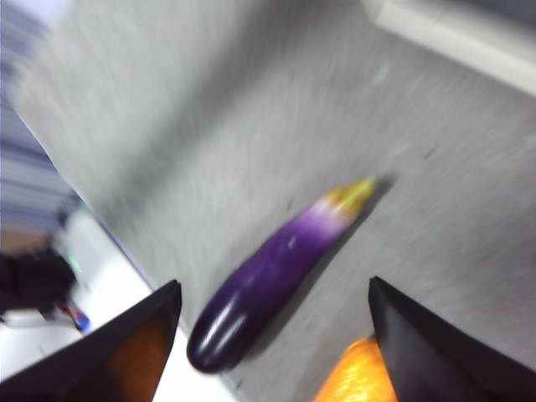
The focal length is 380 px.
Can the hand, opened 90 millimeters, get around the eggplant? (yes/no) yes
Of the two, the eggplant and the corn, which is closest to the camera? the corn
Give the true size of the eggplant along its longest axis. 186 millimeters
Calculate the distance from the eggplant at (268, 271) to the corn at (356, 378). 97 millimeters
